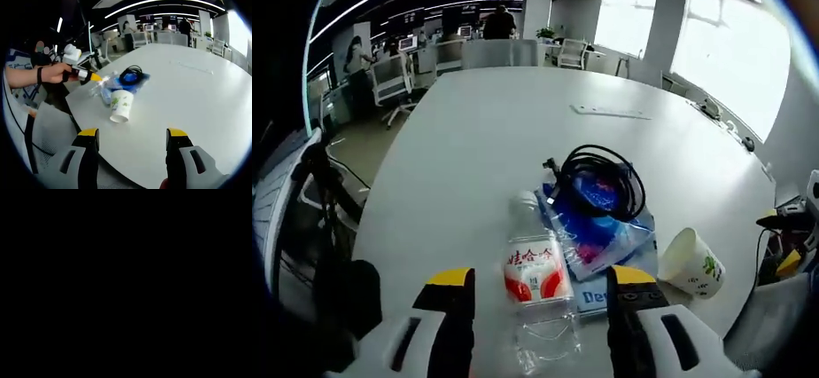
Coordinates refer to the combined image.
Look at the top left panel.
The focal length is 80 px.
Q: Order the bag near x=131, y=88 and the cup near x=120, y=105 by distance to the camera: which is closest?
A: The cup.
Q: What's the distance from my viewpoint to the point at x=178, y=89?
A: 11.1 inches.
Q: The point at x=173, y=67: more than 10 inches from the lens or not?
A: Yes.
